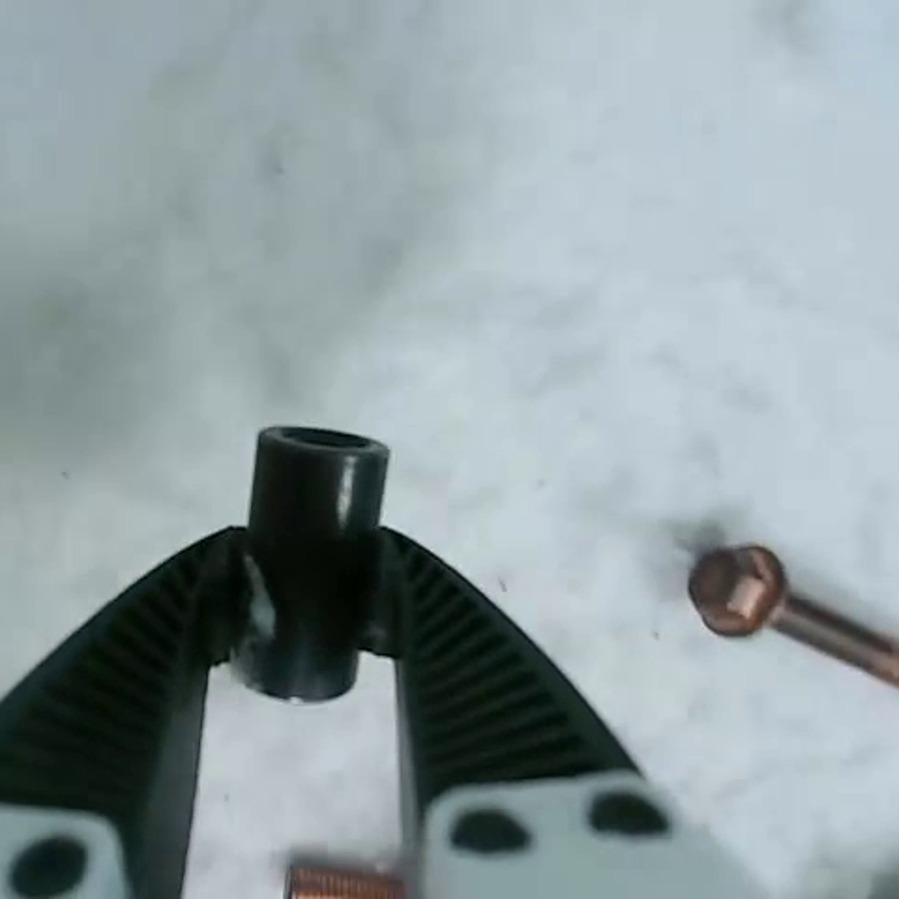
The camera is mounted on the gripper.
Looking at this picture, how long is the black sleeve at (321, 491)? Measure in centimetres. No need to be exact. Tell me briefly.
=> Around 4 cm long.
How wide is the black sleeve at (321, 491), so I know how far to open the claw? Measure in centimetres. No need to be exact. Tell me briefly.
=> 2 cm wide.
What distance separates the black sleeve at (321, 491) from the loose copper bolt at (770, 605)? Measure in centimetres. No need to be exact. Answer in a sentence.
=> I get 9 cm.
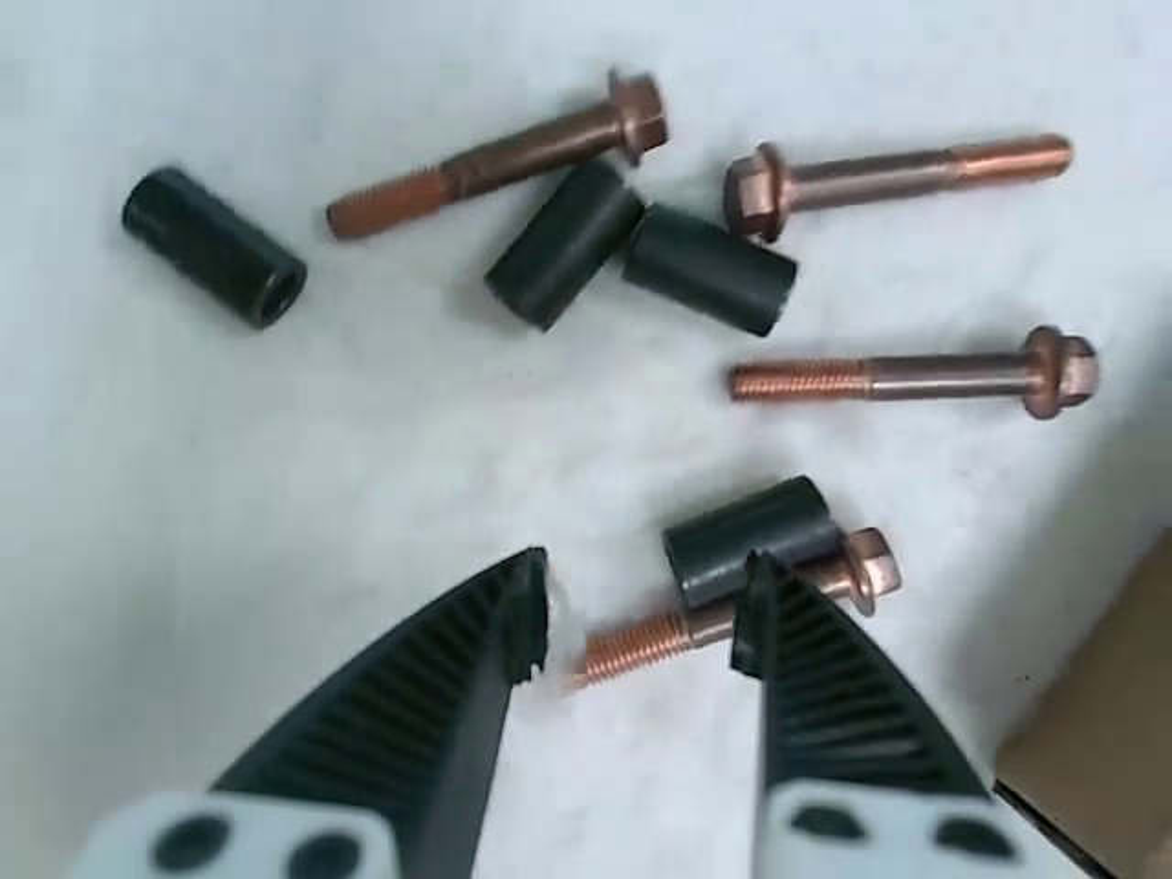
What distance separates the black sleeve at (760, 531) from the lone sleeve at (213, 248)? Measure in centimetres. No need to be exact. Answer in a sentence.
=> I get 12 cm.
